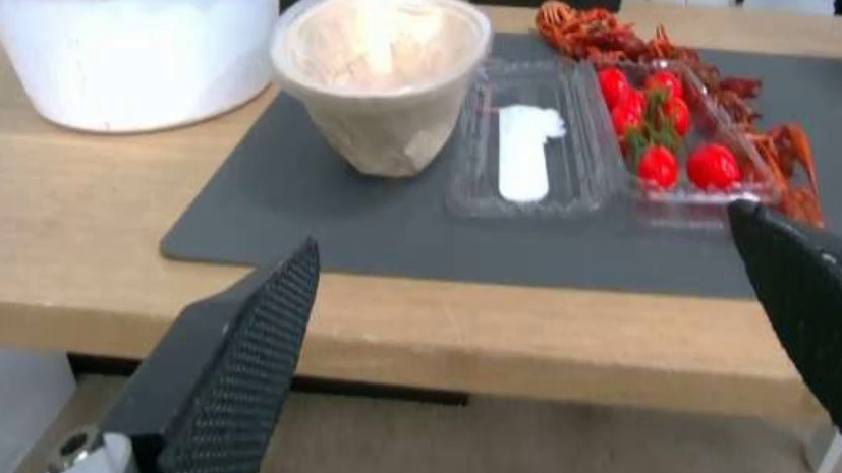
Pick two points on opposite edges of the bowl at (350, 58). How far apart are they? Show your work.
Real size ≈ 13.1 cm
Opposite edges: (277, 25), (460, 108)
Size in pixels = √((460 - 277)² + (108 - 25)²) = 201 px
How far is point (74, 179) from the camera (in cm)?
32.5
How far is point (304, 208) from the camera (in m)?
0.312
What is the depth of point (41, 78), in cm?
34.5
